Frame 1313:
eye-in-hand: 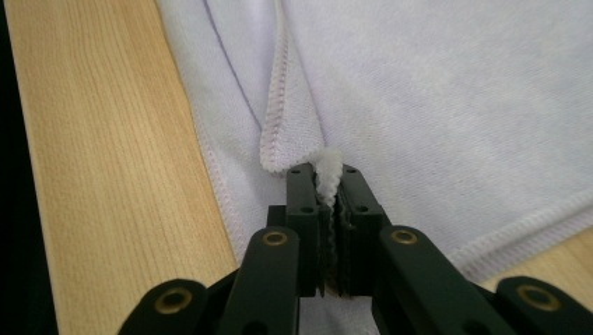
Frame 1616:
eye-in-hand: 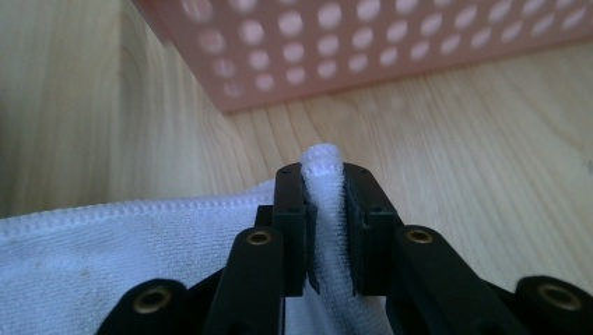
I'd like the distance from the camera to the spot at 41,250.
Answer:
92 mm
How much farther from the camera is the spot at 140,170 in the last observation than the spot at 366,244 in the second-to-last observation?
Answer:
75 mm
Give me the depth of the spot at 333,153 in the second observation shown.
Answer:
100 mm
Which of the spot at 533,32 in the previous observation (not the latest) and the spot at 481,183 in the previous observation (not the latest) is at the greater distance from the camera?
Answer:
The spot at 533,32 in the previous observation (not the latest)
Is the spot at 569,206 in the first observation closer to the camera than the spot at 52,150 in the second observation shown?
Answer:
Yep
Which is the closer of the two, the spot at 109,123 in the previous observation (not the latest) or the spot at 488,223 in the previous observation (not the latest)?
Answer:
The spot at 488,223 in the previous observation (not the latest)
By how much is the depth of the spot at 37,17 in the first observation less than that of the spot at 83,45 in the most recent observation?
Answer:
37 mm
